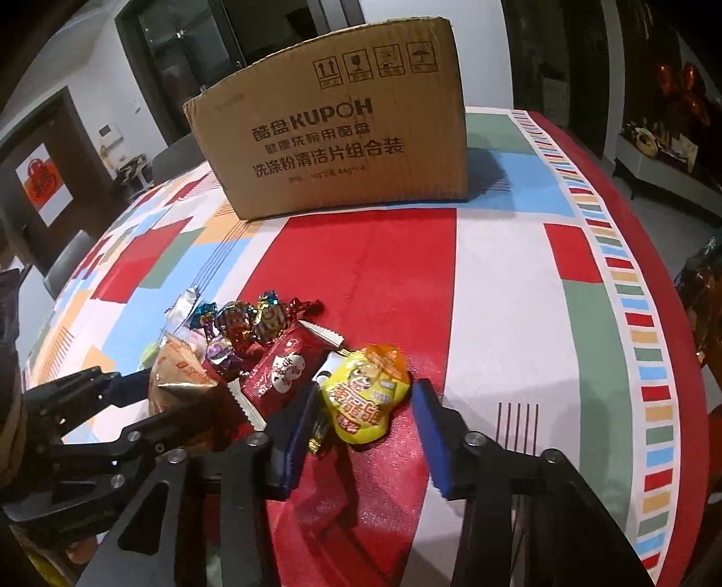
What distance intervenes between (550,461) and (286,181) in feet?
0.858

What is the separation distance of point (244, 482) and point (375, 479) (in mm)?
68

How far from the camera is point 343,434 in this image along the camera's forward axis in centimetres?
11.4

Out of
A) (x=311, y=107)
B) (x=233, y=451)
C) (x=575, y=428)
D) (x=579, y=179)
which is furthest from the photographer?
(x=579, y=179)

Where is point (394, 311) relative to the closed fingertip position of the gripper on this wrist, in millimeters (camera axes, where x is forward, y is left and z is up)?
(31, -16, 36)

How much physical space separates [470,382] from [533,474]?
6.4 cm

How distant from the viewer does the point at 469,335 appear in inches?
5.49

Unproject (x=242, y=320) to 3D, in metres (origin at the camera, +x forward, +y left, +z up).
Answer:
(0.166, 0.078, -0.006)

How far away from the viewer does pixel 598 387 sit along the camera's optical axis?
10.1 cm

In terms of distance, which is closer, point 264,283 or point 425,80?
point 425,80

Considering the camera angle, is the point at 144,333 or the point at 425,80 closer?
the point at 425,80

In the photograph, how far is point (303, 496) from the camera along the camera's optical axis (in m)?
0.107

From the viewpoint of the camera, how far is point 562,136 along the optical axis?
0.274 m

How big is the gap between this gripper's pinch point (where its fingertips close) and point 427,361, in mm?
33

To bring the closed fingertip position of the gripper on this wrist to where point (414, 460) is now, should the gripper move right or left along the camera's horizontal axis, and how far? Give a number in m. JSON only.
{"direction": "right", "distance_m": 0.020}

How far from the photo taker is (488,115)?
36.6 centimetres

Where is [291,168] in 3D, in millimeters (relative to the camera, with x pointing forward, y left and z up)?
(210, 63, 122)

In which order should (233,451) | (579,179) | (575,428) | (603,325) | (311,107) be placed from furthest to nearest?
(579,179) → (311,107) → (603,325) → (575,428) → (233,451)

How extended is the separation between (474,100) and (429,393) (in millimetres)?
1347

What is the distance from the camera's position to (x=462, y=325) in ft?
0.473

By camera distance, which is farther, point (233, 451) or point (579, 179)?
point (579, 179)

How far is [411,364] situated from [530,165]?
0.262 m

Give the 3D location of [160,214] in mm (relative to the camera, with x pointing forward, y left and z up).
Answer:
(452, 438, 206)

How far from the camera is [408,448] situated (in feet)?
0.370

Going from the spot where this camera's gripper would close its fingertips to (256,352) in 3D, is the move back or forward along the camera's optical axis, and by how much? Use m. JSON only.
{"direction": "forward", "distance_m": 0.030}

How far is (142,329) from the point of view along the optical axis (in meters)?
0.217

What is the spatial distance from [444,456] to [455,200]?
8.00 inches
